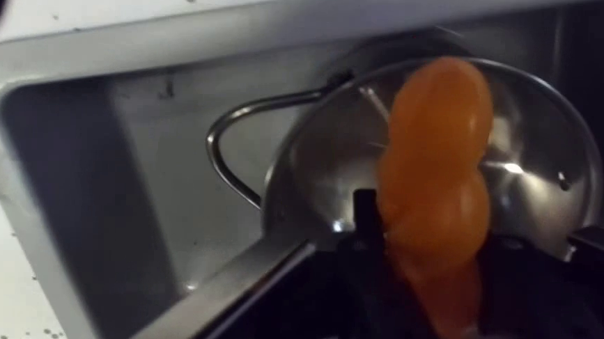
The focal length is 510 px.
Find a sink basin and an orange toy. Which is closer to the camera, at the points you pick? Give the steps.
Sink basin: at (93, 104), depth ≈ 23.3 cm
Orange toy: at (433, 202), depth ≈ 11.7 cm
Compare the depths: 11.7 < 23.3
Answer: orange toy
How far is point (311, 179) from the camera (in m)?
0.190
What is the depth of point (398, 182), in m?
0.123
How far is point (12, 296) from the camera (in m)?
0.257
